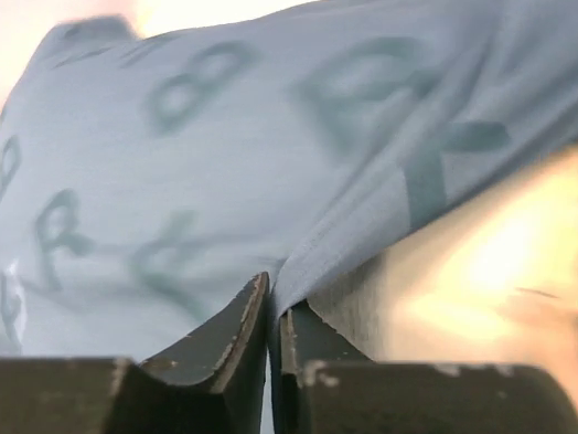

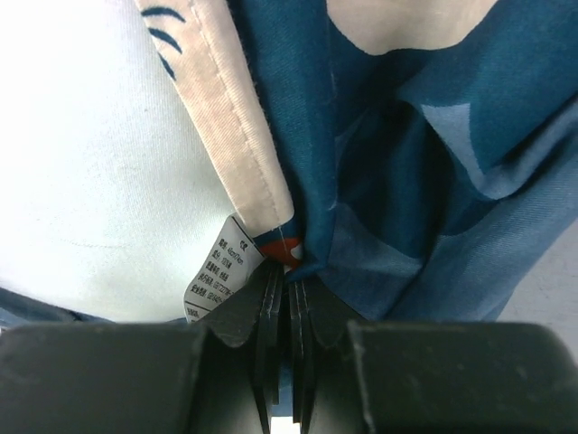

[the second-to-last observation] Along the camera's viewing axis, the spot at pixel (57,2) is 54 centimetres out.
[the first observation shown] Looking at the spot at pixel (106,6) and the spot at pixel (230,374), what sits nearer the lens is the spot at pixel (230,374).
